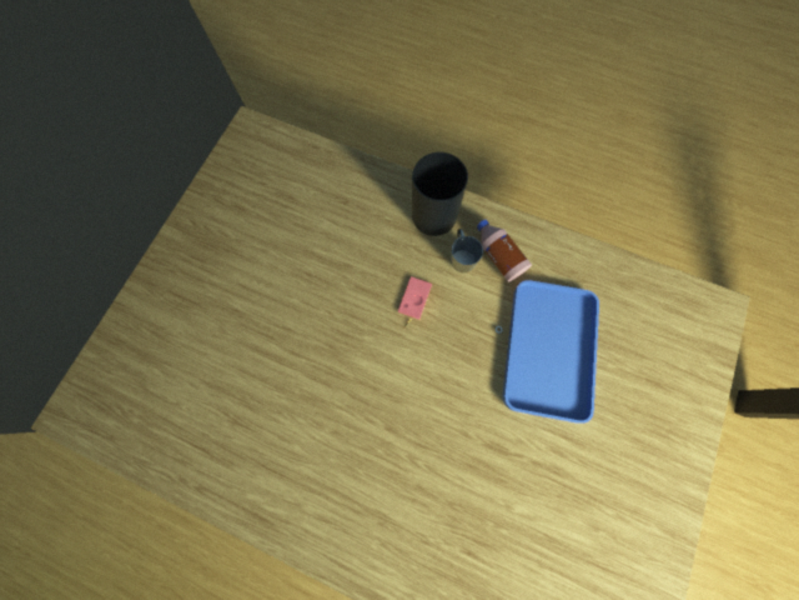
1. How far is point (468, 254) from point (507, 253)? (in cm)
Around 10.6 cm.
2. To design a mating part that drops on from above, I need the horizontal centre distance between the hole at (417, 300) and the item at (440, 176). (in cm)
Around 24.1 cm.
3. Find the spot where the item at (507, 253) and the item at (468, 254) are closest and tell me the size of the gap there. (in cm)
Around 1.8 cm.
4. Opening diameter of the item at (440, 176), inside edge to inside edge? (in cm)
Around 11.8 cm.
